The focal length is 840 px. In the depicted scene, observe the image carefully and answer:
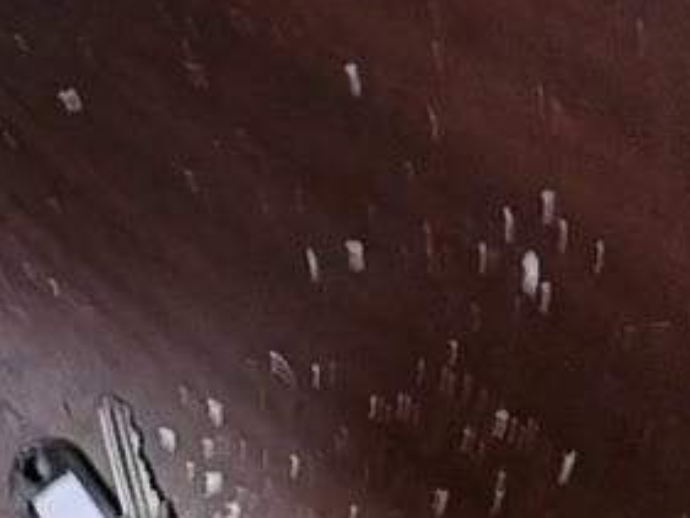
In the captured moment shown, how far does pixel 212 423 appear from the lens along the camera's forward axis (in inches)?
7.44

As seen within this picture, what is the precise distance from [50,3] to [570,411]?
0.166m

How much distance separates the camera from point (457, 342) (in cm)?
18.6

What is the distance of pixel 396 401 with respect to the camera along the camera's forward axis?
0.608ft

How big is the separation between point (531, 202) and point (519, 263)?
14 millimetres

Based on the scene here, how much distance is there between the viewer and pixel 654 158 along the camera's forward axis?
0.185 metres

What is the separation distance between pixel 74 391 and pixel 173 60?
0.085 m

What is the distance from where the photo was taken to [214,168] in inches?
7.68

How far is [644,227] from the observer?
0.184 metres

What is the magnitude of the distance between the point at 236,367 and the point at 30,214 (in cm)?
6.5

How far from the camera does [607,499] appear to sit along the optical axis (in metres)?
0.178

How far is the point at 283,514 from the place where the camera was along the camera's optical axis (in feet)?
0.607

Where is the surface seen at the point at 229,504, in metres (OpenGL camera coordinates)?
(-0.025, -0.057, -0.187)

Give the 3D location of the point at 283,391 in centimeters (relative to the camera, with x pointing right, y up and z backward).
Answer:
(-1.3, -3.0, -18.8)

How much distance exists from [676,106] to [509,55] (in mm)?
42

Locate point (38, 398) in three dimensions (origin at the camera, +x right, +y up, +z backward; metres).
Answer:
(-0.074, -0.036, -0.194)

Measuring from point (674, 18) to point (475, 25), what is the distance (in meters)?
0.050

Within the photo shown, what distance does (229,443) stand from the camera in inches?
7.40
